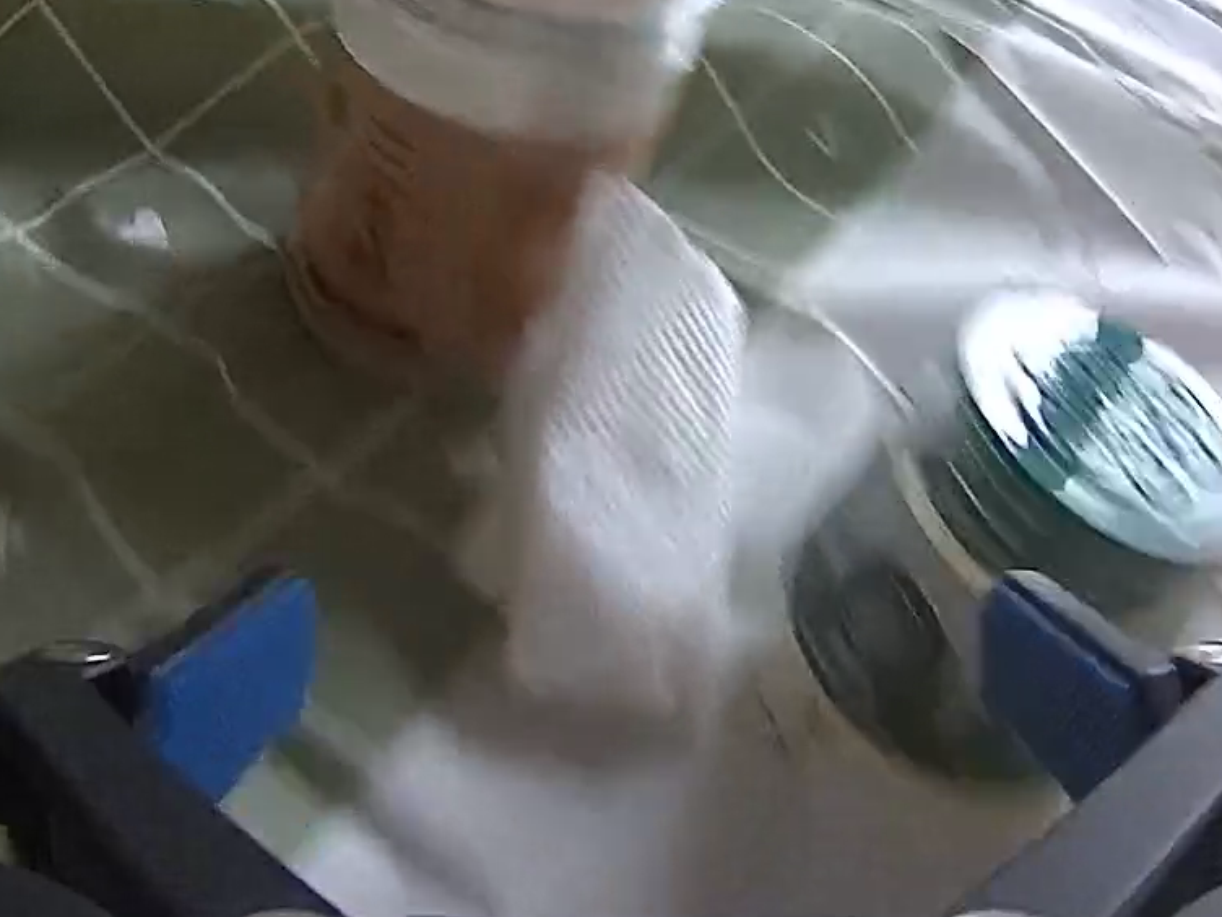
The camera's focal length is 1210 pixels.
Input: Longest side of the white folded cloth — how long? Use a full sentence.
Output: Measured end to end, the white folded cloth is approximately 4.1 inches.
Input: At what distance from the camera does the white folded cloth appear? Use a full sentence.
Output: The image puts the white folded cloth at a depth of 9.0 inches.
